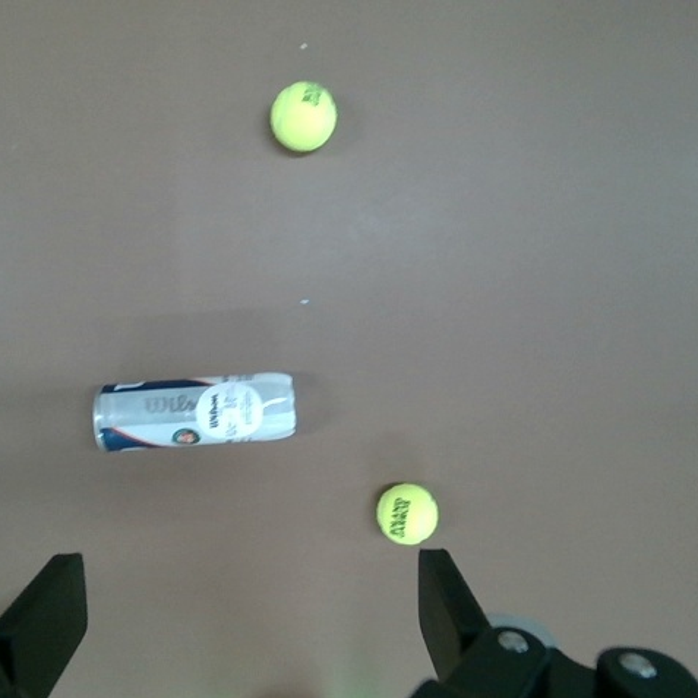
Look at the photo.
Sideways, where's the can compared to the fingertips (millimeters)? left by 79
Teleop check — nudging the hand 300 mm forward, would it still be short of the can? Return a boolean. true
